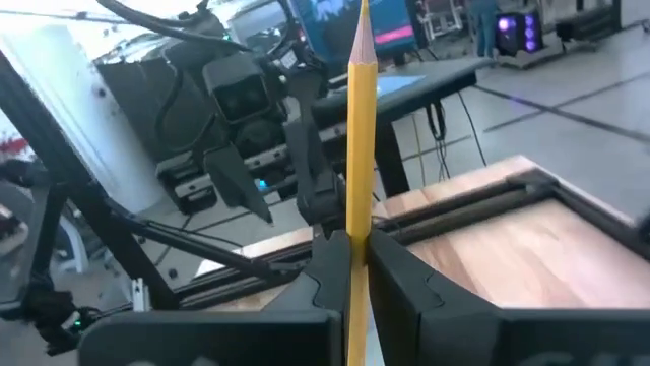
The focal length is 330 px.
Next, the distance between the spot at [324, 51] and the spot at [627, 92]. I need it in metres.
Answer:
Around 2.923 meters.
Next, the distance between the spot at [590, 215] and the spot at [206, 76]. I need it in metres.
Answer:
Around 0.552 meters.
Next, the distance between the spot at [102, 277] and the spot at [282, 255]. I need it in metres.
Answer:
Around 2.928 meters.
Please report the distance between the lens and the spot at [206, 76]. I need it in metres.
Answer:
It's 0.287 meters away.
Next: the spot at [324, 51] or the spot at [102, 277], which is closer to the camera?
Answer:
The spot at [324, 51] is closer to the camera.
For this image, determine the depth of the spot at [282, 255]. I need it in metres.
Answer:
0.672 meters.
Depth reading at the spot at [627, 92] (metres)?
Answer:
About 2.729 meters from the camera.
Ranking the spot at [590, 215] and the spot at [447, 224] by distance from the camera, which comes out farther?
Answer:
It's the spot at [447, 224].
